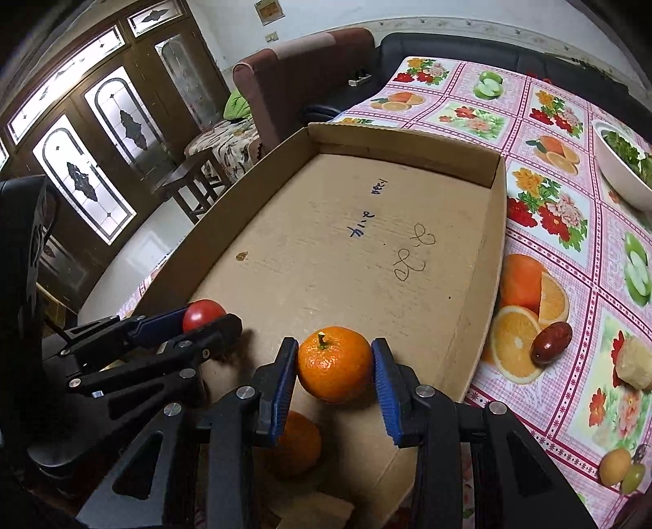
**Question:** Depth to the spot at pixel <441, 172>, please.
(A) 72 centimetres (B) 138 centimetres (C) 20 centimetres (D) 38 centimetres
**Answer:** C

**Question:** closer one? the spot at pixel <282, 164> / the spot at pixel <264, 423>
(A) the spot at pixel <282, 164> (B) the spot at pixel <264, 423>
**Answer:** B

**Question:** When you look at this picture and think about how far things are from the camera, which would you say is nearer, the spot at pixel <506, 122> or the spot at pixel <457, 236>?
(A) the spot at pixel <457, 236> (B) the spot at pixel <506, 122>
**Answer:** A

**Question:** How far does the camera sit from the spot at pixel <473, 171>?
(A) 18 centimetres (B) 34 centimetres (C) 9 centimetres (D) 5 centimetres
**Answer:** A

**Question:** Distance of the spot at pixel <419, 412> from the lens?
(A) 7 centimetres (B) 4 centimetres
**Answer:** A

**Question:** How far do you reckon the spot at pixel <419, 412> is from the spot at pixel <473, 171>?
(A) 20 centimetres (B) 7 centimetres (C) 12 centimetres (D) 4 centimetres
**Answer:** A

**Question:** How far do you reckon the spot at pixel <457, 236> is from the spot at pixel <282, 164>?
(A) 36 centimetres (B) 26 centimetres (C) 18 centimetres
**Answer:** C

